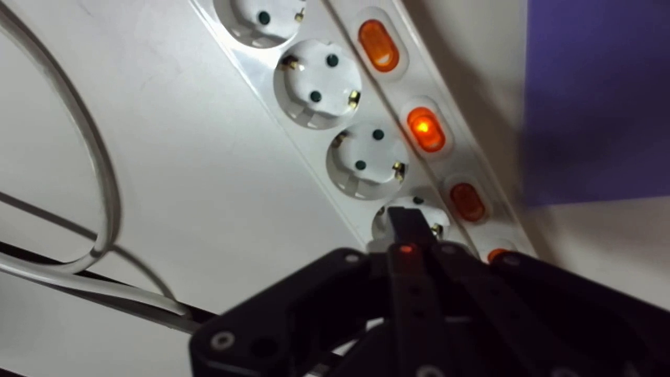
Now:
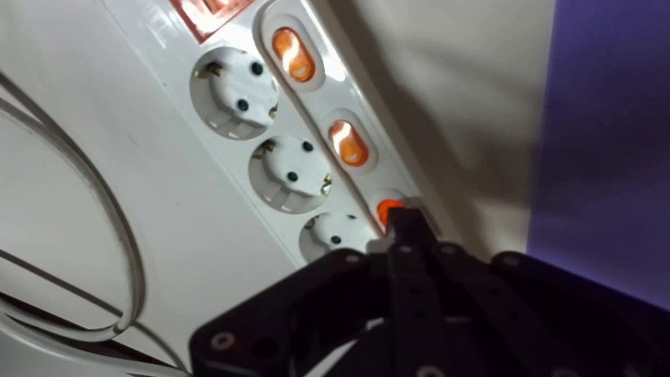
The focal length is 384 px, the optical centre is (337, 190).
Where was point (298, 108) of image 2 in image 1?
out of view
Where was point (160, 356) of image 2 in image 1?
[144, 284]
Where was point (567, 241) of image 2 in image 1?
[565, 69]
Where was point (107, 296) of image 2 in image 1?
[79, 217]
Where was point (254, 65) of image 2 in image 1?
out of view
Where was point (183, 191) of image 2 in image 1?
[146, 70]
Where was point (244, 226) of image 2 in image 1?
[215, 106]
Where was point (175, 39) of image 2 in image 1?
out of view
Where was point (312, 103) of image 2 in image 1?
out of view
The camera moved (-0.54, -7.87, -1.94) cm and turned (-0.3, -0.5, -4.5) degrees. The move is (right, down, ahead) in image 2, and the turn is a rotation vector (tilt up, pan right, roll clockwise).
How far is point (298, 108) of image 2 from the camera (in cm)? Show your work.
Same point in image 1: out of view, so can't triangulate
Estimated depth ≈ 16.6 cm
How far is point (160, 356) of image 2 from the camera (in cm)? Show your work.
Same point in image 1: (144, 284)
Lens distortion: small
With the camera's turn undone = (144, 284) rotated by (0.3, 0.5, 4.5) degrees = (142, 266)
Parallax in y = 266 − 356 = -90 px
Pixels from centre = 266 − 190 = 76 px
Depth = (focal length × move down − pixels from centre × move ahead) ÷ parallax = (384 × (-7.87) − 76 × (-1.94)) ÷ (-90) = (-3022.08 − (-147.44)) ÷ (-90) = -2874.64 ÷ (-90) = 31.9 cm
